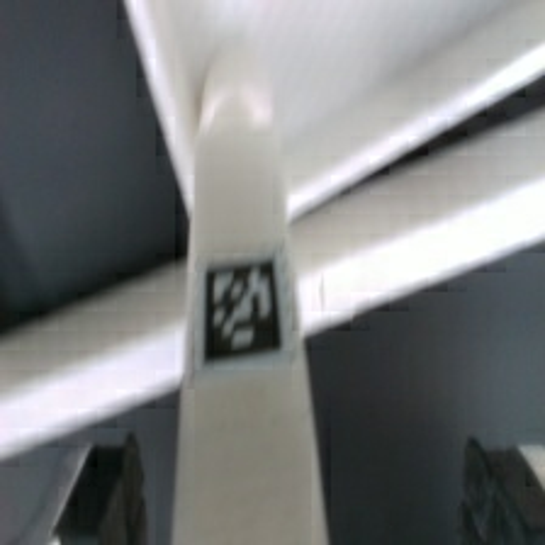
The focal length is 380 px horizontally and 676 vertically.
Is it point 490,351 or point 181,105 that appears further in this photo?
point 490,351

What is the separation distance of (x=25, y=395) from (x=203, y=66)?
13.3cm

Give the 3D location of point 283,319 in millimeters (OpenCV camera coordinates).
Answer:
(2, 8, 104)

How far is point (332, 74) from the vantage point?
18.4 centimetres

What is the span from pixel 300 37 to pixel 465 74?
0.07 metres

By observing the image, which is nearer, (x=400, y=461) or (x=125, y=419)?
(x=125, y=419)

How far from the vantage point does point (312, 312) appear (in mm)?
197

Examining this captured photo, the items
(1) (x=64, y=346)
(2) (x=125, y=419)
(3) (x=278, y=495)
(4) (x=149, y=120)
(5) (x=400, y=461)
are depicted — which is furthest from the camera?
(5) (x=400, y=461)

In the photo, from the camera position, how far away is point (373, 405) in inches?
10.55

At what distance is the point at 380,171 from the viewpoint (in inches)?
8.34

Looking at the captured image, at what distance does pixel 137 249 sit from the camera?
21.1 cm

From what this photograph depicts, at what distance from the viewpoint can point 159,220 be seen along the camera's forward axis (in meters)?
0.21

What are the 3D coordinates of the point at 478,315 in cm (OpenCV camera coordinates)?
(13.0, 1.7, 24.8)

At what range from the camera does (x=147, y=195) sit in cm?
20.1

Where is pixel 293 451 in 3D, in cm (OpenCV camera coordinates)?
(0.4, 2.3, 8.7)

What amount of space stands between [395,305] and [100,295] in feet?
0.58

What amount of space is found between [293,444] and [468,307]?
0.649 feet

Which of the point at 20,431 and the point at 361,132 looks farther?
the point at 20,431

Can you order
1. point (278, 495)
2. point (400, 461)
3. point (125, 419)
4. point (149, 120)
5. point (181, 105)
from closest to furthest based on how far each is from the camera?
point (278, 495) → point (181, 105) → point (149, 120) → point (125, 419) → point (400, 461)

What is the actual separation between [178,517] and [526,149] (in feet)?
0.64

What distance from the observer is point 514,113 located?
202 millimetres

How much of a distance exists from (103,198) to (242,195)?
0.11m

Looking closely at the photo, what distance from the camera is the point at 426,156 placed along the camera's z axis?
0.21m
